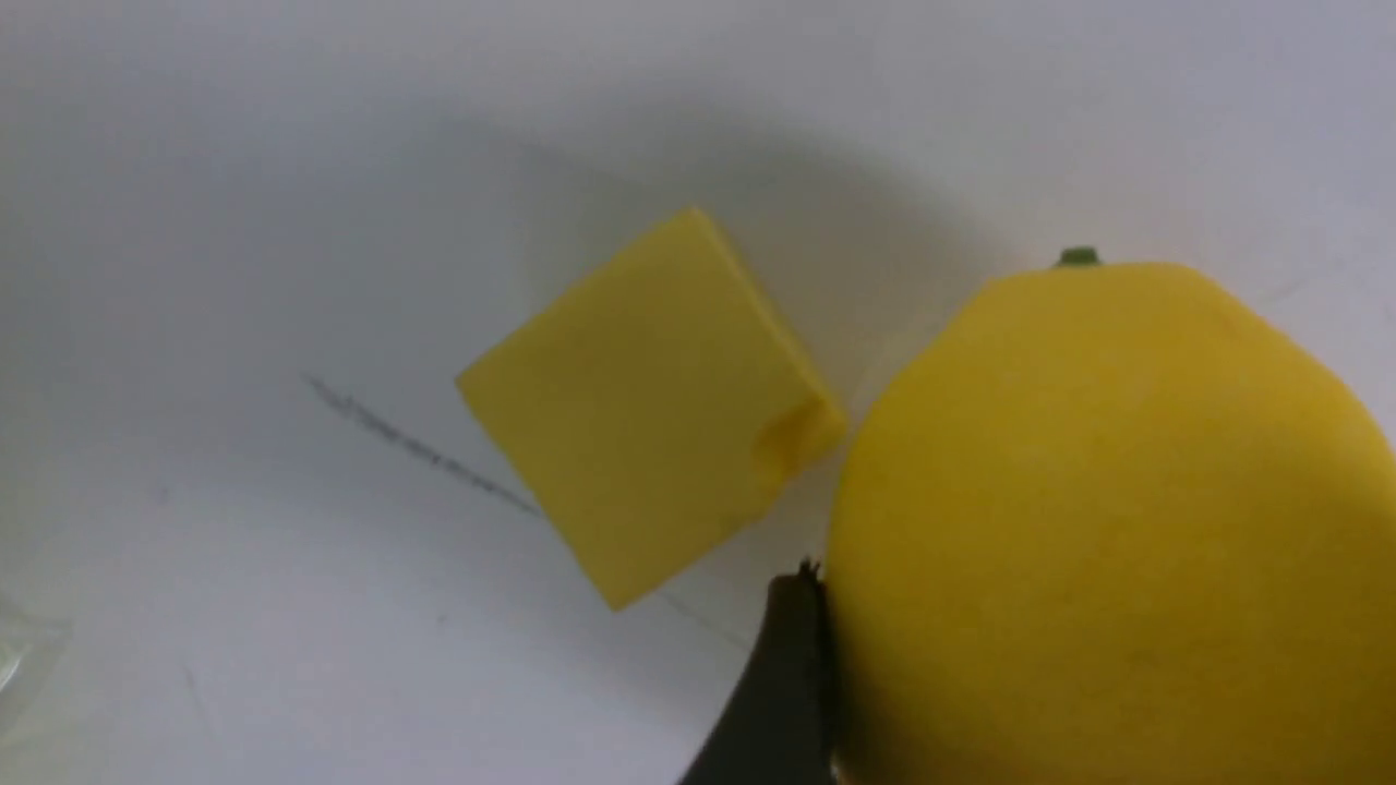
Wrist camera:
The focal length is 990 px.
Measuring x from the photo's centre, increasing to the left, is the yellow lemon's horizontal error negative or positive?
negative
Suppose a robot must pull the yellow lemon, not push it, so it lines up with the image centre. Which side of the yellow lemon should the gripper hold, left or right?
left
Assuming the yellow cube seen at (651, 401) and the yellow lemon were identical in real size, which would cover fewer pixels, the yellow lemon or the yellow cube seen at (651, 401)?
the yellow cube
